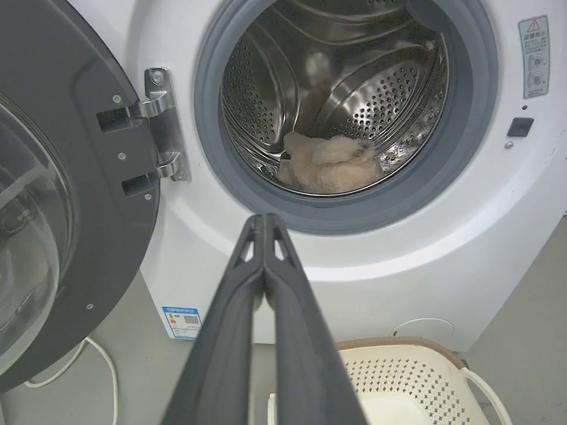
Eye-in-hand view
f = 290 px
I'm checking: the point at (225, 237) further than 20 cm from the camera?
Answer:
yes
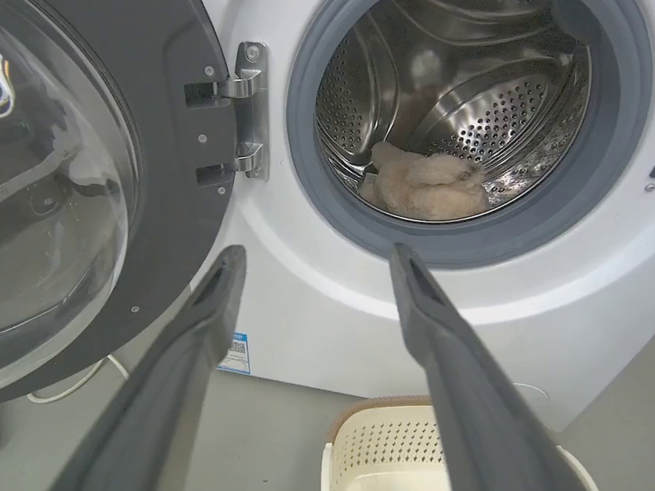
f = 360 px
I'm checking: the point at (634, 226) further than 60 cm from the camera?
Answer:
no
